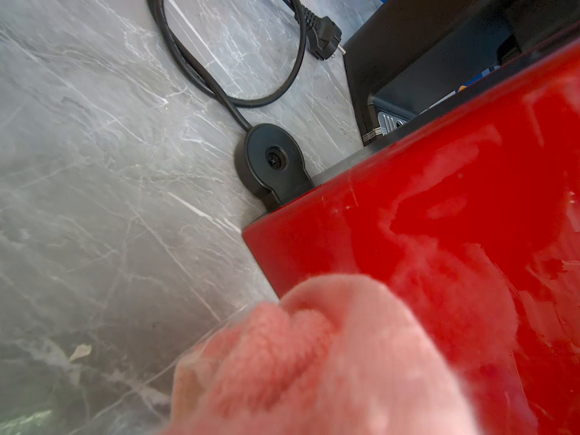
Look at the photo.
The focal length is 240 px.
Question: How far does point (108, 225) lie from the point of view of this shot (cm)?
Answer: Roughly 14.1 cm.

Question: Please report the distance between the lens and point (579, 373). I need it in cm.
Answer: Roughly 9.6 cm.

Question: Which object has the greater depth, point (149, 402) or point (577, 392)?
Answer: Point (149, 402) is the farther one.

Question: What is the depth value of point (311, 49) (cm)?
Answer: 29.3 cm, roughly.

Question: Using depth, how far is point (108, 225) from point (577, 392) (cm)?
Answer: Roughly 23.2 cm in a straight line.

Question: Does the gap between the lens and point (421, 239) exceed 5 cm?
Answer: Yes.

